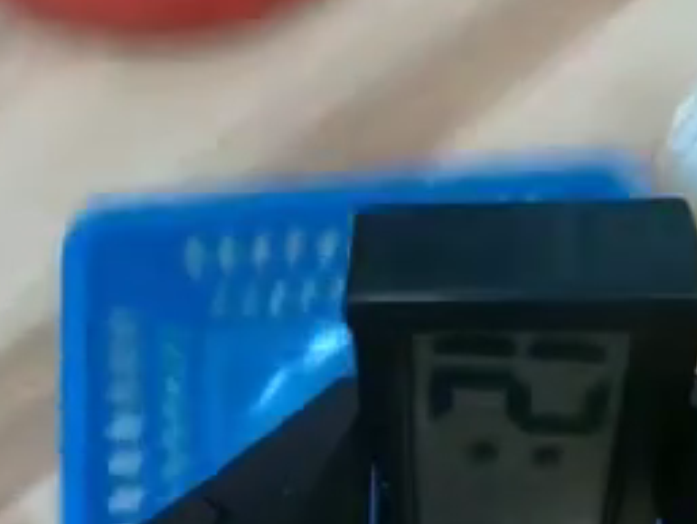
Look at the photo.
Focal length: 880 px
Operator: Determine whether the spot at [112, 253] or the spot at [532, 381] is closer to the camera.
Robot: the spot at [532, 381]
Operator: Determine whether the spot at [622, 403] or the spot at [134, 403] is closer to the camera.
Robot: the spot at [622, 403]
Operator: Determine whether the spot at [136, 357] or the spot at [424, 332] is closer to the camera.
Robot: the spot at [424, 332]
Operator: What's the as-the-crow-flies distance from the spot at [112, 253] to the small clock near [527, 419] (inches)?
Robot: roughly 4.2 inches
